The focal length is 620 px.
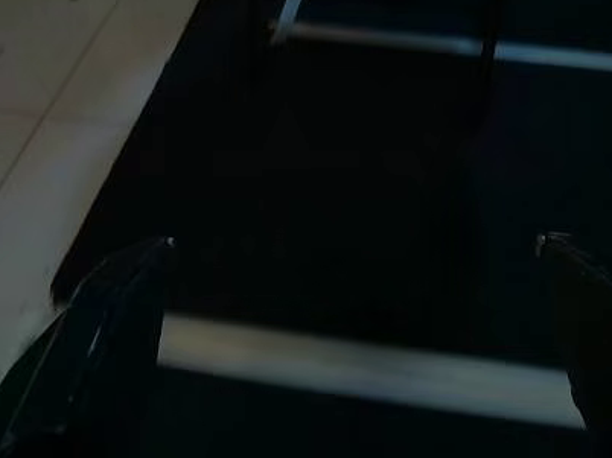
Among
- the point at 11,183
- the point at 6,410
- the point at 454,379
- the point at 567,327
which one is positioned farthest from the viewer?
the point at 11,183

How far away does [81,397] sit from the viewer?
7.2cm

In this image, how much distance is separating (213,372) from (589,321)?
729 millimetres

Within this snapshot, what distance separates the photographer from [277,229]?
87.9 centimetres

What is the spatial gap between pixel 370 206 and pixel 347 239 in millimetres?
63

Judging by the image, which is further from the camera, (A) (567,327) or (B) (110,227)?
(B) (110,227)

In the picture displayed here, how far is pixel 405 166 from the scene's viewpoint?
917 millimetres

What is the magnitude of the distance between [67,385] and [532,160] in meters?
0.916

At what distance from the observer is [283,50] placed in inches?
42.38

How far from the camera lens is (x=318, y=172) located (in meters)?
0.922

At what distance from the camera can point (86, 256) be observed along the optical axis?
88.9 cm

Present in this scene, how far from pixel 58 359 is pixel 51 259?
35.15 inches

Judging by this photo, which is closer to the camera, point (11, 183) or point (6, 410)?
point (6, 410)

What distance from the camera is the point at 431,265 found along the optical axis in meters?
0.835

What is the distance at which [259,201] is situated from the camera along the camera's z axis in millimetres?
905

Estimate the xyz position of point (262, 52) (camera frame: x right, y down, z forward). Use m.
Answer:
(-0.077, -0.315, 1.081)

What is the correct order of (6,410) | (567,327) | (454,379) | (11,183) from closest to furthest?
(6,410) → (567,327) → (454,379) → (11,183)

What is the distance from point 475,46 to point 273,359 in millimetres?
639

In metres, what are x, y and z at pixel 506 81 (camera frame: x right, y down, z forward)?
(0.330, -0.243, 0.998)

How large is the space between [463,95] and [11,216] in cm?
73.1

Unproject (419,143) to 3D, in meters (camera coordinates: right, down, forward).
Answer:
(0.173, -0.131, 0.937)

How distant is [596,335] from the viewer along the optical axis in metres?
0.089

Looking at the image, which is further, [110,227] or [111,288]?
[110,227]
